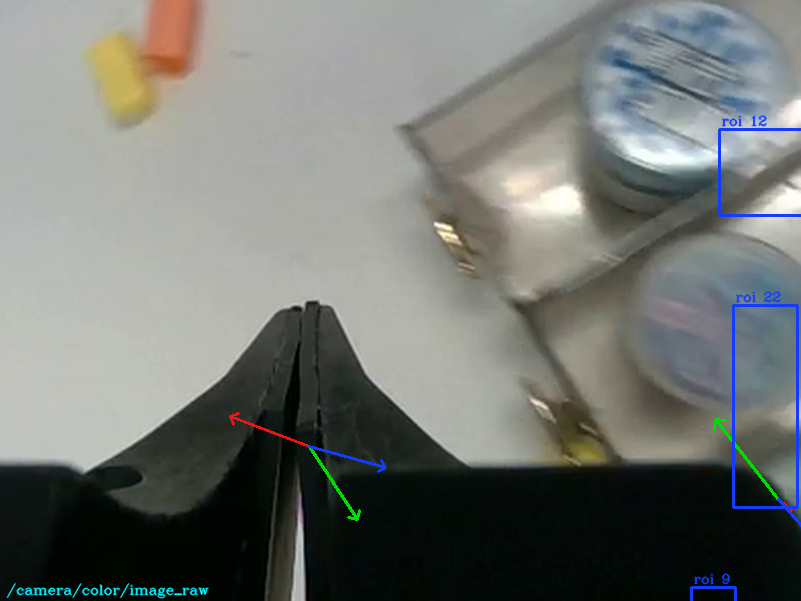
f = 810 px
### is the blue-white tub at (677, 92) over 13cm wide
nope

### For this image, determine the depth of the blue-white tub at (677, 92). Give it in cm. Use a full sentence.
The z-distance from the camera to the blue-white tub at (677, 92) is 26.0cm.

